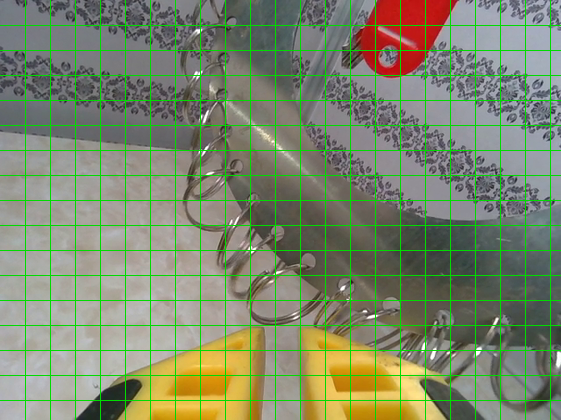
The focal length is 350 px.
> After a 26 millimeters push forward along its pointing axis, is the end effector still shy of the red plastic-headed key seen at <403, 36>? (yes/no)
Yes.
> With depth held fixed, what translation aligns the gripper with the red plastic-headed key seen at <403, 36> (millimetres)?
right by 37; up by 76
